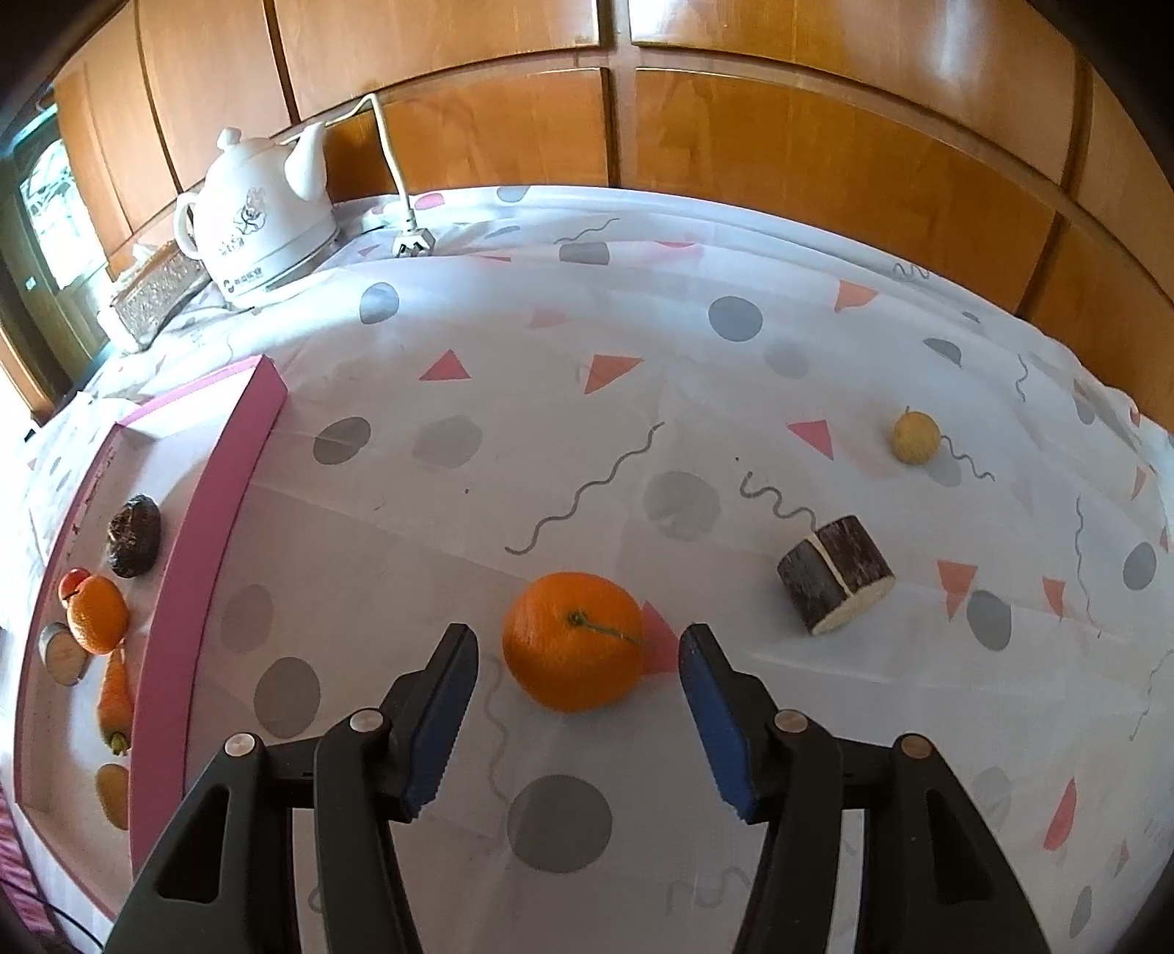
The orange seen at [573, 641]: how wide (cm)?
4.0
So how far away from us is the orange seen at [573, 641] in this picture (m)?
0.109
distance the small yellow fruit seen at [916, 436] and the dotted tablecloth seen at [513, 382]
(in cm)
19.7
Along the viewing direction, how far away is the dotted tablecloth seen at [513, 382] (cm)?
21.1
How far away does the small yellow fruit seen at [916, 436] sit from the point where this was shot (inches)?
6.5
